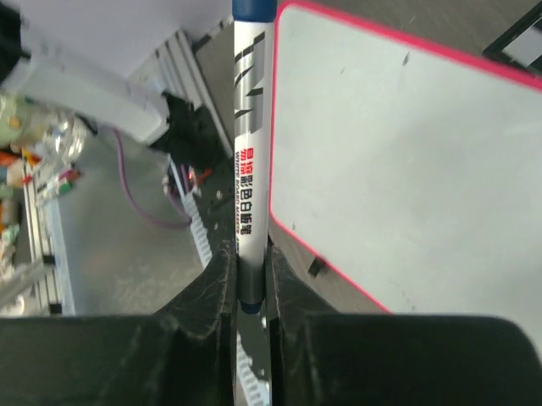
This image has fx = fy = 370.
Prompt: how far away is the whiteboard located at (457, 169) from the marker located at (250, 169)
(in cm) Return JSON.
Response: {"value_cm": 23.5}

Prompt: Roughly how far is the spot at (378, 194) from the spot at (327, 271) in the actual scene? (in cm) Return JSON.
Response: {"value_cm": 18.5}

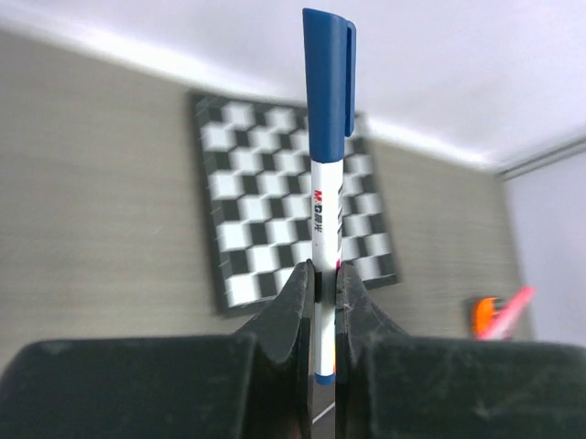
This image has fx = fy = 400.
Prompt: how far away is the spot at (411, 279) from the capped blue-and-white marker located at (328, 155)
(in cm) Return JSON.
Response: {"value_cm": 63.5}

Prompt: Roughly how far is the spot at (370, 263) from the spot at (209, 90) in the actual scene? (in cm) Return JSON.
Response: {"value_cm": 36.4}

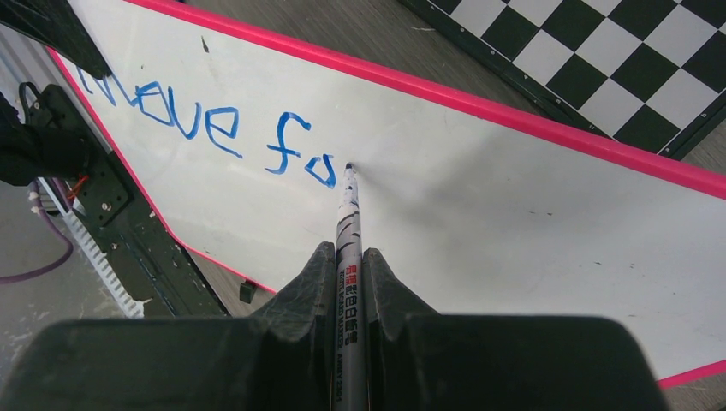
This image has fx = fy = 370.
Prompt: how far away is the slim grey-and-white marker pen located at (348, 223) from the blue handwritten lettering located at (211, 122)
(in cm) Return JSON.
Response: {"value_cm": 12.5}

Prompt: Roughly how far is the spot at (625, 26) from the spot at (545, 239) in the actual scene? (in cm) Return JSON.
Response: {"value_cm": 25.9}

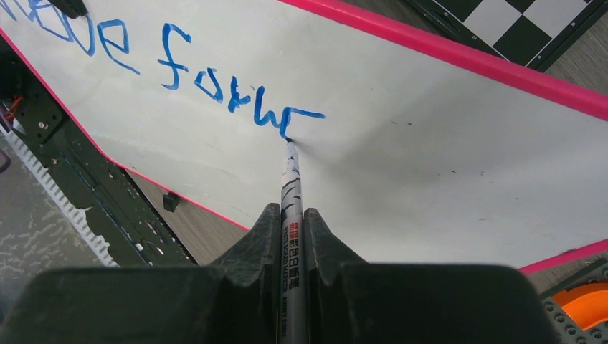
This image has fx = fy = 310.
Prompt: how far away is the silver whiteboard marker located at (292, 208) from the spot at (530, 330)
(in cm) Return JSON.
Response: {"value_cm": 10.7}

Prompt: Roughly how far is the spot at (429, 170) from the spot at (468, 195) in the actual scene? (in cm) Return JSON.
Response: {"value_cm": 2.7}

